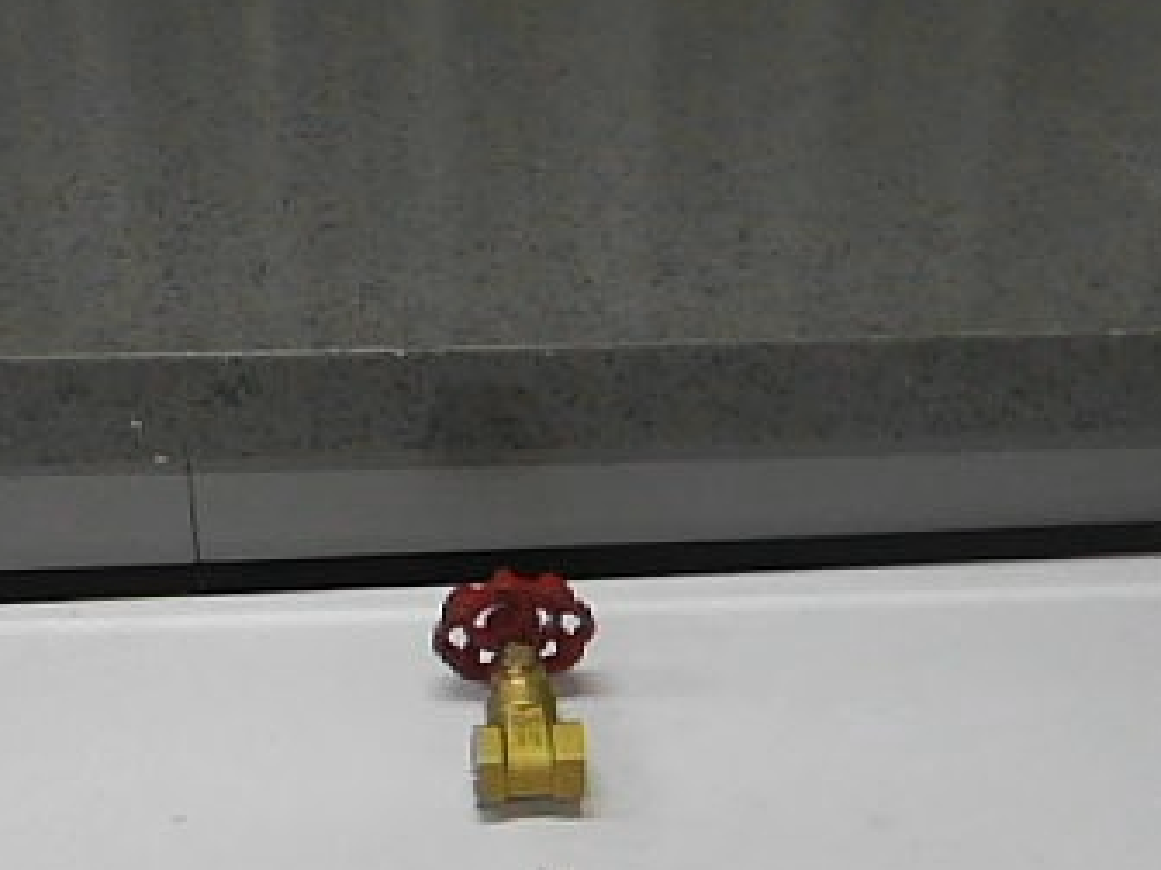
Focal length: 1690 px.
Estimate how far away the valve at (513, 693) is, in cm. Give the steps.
Actual span ≈ 7.5 cm
Edges: (513, 571), (513, 802)
Apparent span = 802 - 571 = 231 px
Depth = focal length × actual span / apparent span = 1690 × 7.5 / 231 = 54.9 cm
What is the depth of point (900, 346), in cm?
55.4
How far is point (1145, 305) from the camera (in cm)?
57.0
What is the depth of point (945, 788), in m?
0.52
